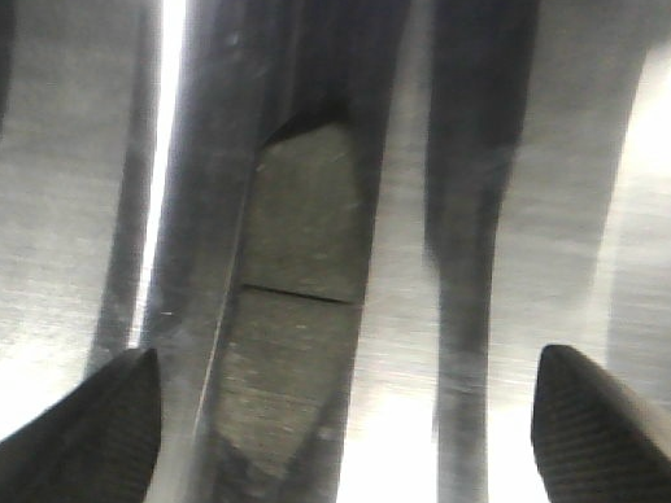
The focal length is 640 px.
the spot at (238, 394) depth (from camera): 192 millimetres
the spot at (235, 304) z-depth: 188 millimetres
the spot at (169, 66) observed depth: 180 millimetres
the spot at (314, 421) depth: 193 millimetres
